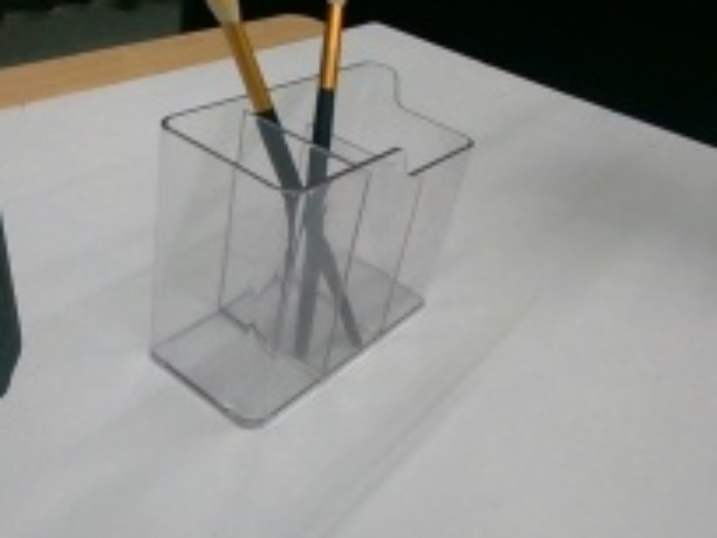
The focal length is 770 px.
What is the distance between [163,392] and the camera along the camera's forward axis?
29.2cm

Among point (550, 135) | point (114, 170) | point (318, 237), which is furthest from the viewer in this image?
point (550, 135)

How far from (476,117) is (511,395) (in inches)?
12.75

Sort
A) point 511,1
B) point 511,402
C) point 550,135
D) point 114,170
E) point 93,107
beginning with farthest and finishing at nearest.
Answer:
point 511,1, point 550,135, point 93,107, point 114,170, point 511,402

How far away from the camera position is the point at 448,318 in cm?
36.7

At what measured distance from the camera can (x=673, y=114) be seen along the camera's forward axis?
3.004ft

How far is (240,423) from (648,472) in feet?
0.526

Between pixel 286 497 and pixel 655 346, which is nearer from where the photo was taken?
pixel 286 497

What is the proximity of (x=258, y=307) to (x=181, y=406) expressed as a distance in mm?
58

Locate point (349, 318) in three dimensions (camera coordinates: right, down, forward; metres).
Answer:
(-0.004, 0.019, 0.305)

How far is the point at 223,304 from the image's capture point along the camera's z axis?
266 millimetres

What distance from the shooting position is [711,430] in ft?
1.097

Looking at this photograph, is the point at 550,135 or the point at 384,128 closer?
the point at 384,128

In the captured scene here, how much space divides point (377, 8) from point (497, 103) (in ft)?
2.124

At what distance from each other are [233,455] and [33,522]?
0.225 ft

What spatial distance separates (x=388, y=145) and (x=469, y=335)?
0.096 m

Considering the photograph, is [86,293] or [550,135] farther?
[550,135]

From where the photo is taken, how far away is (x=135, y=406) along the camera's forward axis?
0.283 metres

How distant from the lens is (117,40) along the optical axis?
8.157 ft

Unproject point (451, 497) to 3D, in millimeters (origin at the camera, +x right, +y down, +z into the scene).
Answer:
(33, 81, 276)

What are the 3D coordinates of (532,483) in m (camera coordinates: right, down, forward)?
(0.064, 0.079, 0.289)

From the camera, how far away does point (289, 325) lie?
0.267 meters

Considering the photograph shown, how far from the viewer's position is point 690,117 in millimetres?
902
